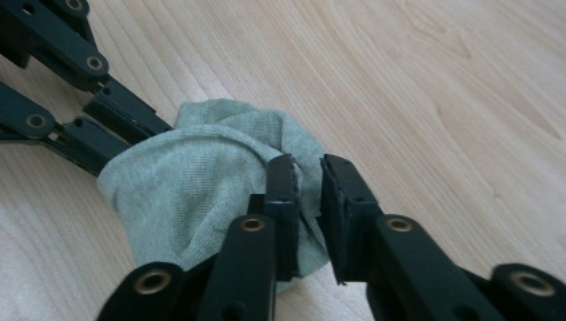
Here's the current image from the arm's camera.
**Estimate the camera's range to the desk seen at [433, 86].**
Around 18.0 cm

**Is the spot at pixel [341, 80] more than 40 cm from where the picture was taken? Reply YES or NO.**
NO

**What's the z-distance of the spot at pixel [335, 130] from the camera?**
Around 16.2 cm

**What is the Euclidean distance between the desk seen at [433, 86] and the spot at pixel [104, 153]?**
Around 18.1 cm

